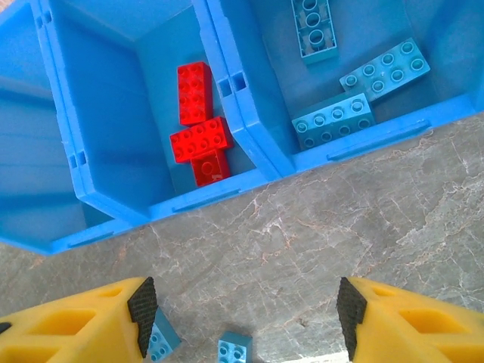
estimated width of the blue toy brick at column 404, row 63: 3.1 centimeters
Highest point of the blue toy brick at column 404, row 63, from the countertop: 2.6 centimeters
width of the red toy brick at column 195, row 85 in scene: 3.7 centimeters
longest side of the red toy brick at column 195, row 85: 6.4 centimeters
